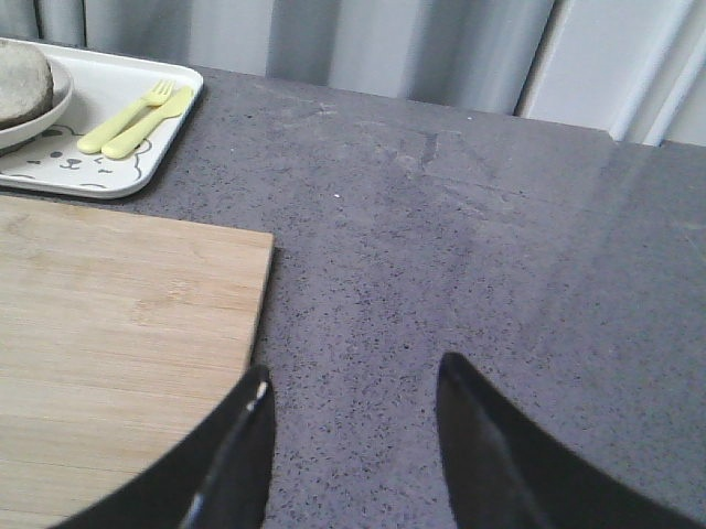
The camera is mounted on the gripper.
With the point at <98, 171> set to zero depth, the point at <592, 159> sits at 18.0 cm.
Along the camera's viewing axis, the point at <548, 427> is 33.2 cm out.
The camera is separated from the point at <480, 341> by 38.0 cm.
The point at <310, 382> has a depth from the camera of 32.9 cm.
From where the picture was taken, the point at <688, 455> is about 33.1 cm away.
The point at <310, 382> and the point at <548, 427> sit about 14.7 cm from each other.
